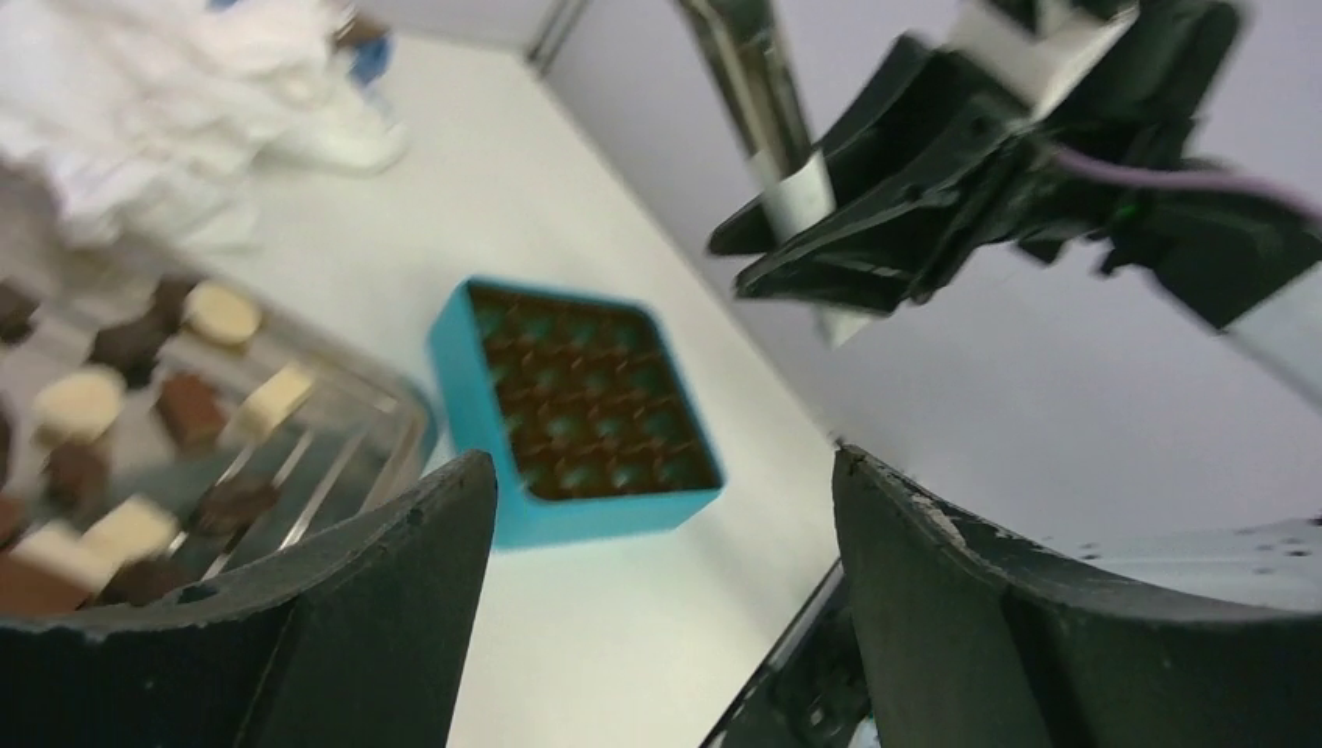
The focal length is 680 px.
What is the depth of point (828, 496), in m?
0.685
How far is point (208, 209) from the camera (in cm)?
41.4
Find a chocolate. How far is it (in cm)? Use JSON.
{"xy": [190, 412], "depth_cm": 34.6}
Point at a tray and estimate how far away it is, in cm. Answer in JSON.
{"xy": [346, 452], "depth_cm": 40.1}
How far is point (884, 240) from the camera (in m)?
0.284
